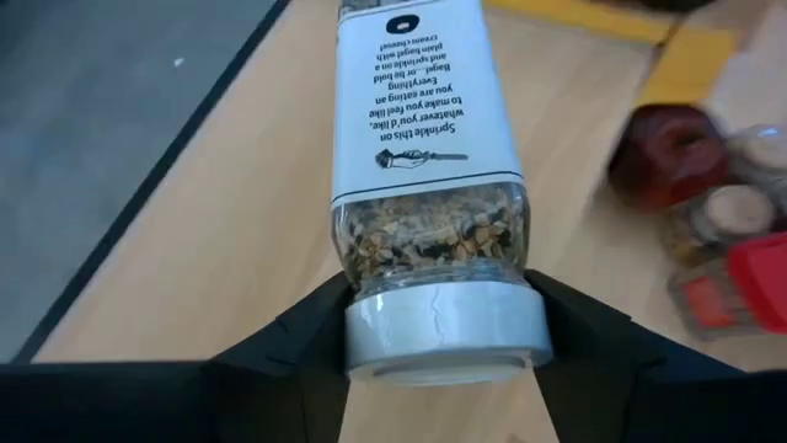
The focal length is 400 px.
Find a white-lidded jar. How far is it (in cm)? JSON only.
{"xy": [446, 319], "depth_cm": 7.4}
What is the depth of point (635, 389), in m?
0.06
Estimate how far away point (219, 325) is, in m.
0.18
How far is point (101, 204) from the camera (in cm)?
144.2
